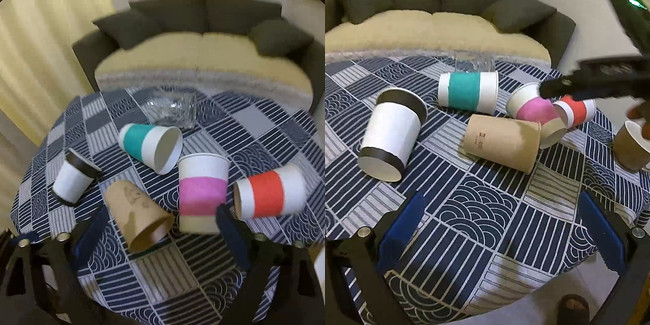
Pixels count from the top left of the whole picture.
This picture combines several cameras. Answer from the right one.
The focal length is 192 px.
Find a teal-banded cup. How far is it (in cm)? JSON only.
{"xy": [467, 91], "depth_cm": 27.7}
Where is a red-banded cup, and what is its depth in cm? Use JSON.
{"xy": [576, 111], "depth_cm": 33.1}
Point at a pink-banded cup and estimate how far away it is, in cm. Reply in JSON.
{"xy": [533, 110], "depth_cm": 28.4}
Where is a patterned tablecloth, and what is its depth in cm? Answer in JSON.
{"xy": [488, 210], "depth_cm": 20.4}
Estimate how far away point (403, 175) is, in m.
0.203
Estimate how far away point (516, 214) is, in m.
0.211
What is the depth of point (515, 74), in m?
0.485
